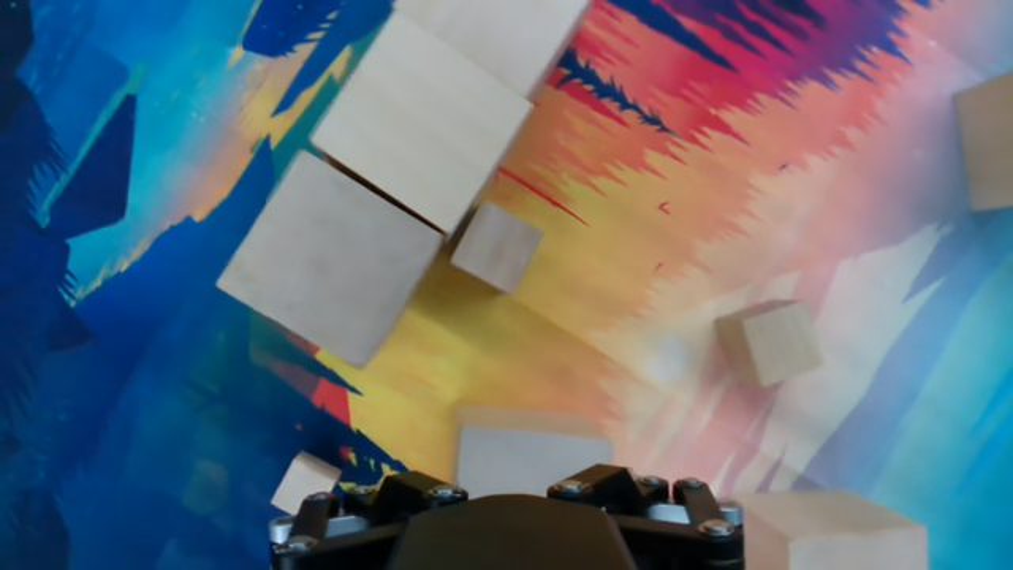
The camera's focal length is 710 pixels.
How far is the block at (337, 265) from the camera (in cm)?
25.2
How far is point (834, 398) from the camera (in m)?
0.343
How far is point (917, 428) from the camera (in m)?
0.348
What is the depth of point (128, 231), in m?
0.307
